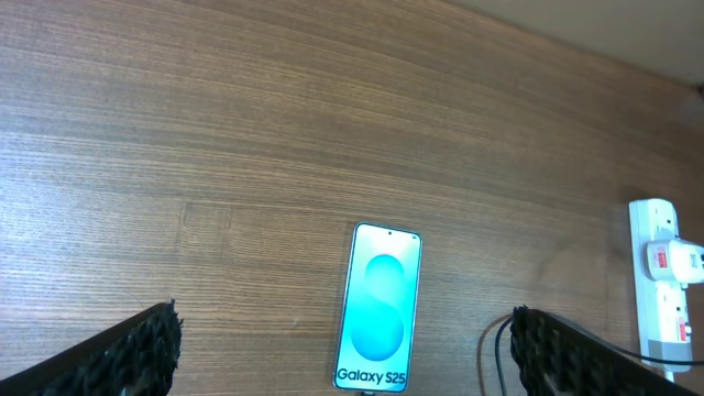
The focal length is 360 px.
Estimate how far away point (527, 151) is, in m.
0.432
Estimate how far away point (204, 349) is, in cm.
28.3
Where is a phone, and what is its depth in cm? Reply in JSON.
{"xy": [372, 367], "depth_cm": 31.4}
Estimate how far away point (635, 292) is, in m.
0.445
